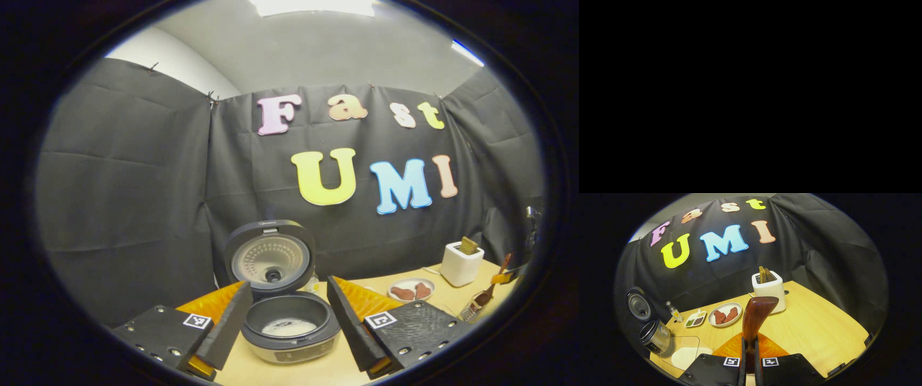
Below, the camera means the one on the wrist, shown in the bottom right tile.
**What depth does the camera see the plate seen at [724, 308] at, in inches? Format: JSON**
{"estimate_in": 22}

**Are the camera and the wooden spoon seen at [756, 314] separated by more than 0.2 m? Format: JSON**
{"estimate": false}

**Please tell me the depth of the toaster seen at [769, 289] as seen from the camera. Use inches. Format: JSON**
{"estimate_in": 13}

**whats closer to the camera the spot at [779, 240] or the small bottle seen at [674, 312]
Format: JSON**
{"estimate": "small bottle seen at [674, 312]"}

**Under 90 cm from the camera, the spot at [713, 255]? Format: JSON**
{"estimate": true}

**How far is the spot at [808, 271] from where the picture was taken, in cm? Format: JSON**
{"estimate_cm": 75}

